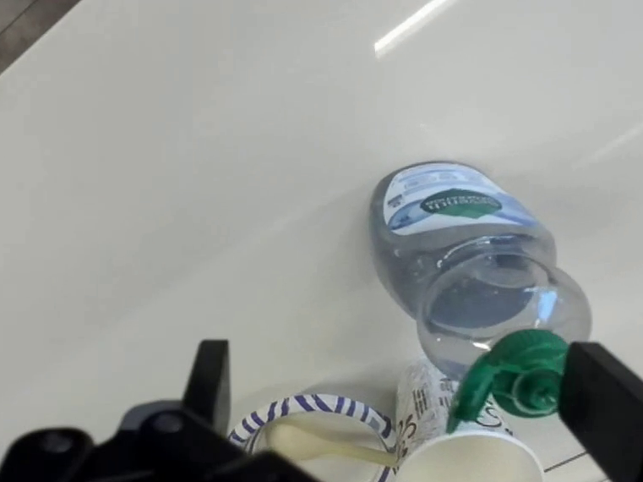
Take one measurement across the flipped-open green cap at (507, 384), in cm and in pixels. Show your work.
Real span ≈ 2.5 cm
Opposite edges: (500, 339), (512, 415)
Apparent span = sqrt((512 - 500)^2 + (415 - 339)^2) = 77 px
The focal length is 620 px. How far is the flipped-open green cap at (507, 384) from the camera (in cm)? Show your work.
Distance from the camera = focal length * real span / apparent span = 620 * 2.5 / 77 = 20.1 cm
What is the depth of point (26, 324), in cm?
45.0
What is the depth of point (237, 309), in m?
0.439
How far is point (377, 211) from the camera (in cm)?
35.4
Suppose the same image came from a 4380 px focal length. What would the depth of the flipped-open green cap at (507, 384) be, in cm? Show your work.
Distance from the camera = focal length * real span / apparent span = 4380 * 2.5 / 77 = 142.2 cm
